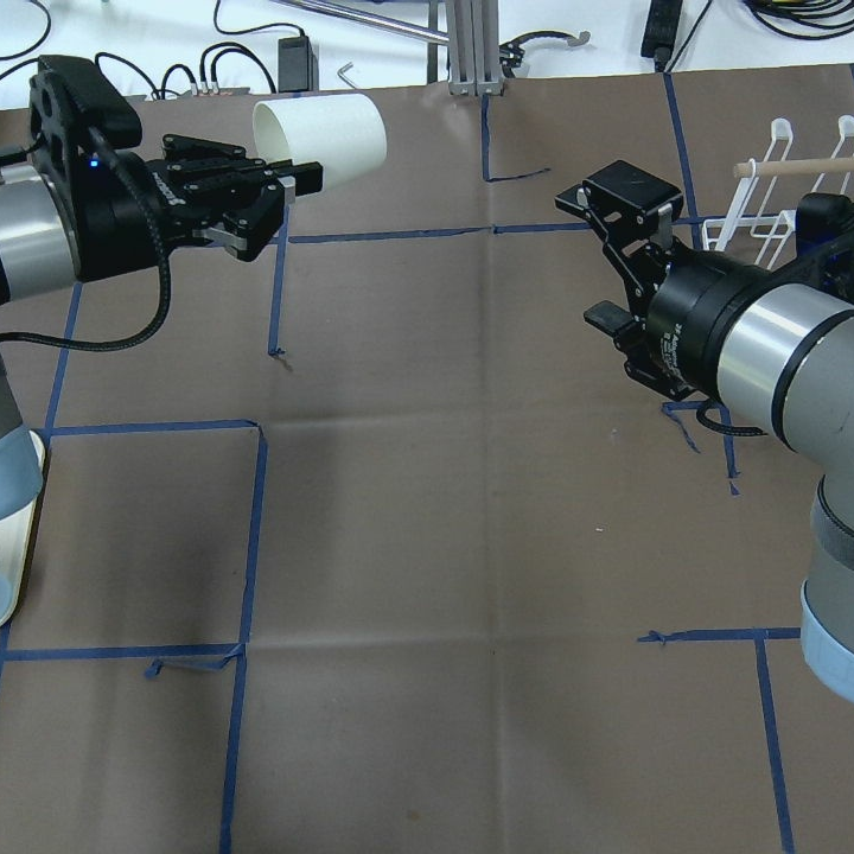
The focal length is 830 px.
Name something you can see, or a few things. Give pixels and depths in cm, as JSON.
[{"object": "aluminium frame post", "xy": [473, 25], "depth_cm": 97.0}, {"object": "black power adapter", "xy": [298, 62], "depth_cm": 120.8}]
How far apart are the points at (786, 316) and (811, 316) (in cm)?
1.2
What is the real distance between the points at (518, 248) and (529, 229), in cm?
2.9
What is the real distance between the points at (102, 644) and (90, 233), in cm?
47.0
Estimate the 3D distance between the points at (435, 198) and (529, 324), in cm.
21.0
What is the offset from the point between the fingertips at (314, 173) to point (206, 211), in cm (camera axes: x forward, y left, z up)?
-7.5, 5.6, -4.8
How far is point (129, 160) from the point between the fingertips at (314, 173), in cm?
13.9
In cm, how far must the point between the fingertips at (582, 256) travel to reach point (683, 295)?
14.1
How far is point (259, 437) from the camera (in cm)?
89.0
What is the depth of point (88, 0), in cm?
130.5
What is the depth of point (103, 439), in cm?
90.0
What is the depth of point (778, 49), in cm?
117.7
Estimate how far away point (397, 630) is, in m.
0.80
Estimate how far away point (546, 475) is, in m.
0.86
